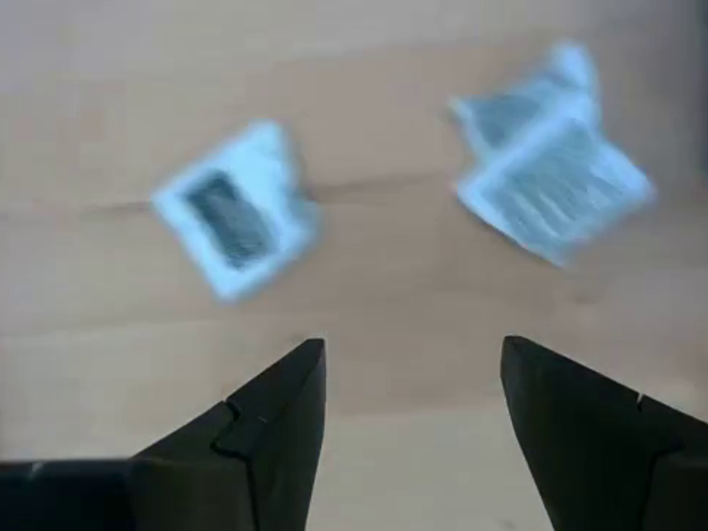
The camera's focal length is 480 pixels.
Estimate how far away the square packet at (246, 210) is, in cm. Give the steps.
Physical size ~ 5.1 cm
Opposite edges: (187, 253), (296, 175)
Size in pixels = sqrt((296 - 187)**2 + (253 - 175)**2) = 134 px
Depth = focal length * physical size / size in pixels = 480 * 5.1 / 134 = 18.3 cm
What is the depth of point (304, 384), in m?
0.08
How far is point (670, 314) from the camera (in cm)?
19.2
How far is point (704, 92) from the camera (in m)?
0.18
